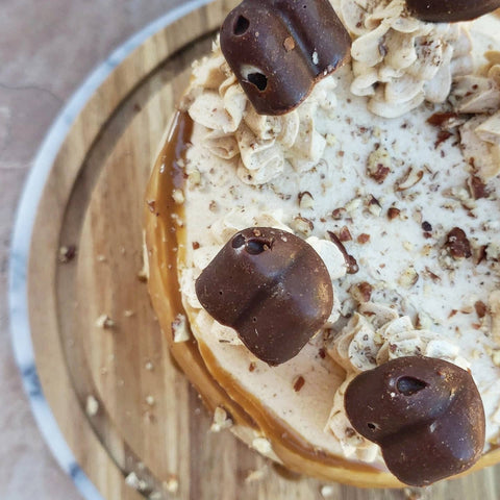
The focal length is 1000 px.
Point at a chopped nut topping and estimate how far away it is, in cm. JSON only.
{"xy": [346, 255], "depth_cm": 27.0}
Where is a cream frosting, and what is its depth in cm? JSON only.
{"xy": [376, 352], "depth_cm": 26.4}
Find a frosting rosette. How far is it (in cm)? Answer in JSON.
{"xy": [252, 127], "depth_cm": 26.7}
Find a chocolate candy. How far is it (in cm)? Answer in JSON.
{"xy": [419, 417], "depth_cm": 23.7}
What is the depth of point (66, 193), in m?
0.326
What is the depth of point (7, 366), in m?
0.349
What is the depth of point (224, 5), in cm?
33.2
